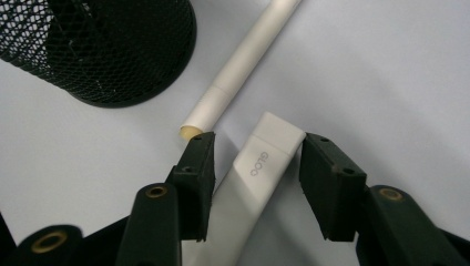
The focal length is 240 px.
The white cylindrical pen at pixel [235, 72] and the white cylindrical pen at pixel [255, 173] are 0.049 m apart.
